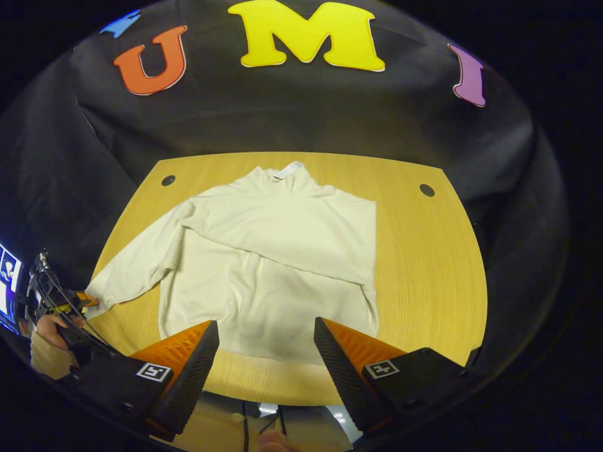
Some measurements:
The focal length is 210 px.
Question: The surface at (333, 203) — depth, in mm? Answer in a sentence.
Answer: It's 513 mm away.

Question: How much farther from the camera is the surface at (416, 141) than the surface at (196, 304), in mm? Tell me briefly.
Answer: Estimated 201 mm.

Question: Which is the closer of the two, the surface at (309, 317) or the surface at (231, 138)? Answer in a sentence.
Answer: The surface at (309, 317) is nearer the lens.

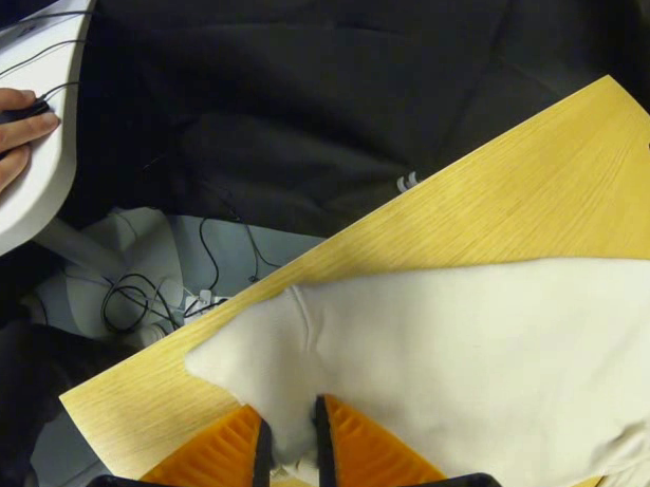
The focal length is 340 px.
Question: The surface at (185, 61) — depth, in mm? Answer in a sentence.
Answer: It's 557 mm away.

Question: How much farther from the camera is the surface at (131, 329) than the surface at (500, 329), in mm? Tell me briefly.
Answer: Estimated 835 mm.

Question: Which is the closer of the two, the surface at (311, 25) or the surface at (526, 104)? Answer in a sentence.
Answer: The surface at (311, 25) is nearer the lens.

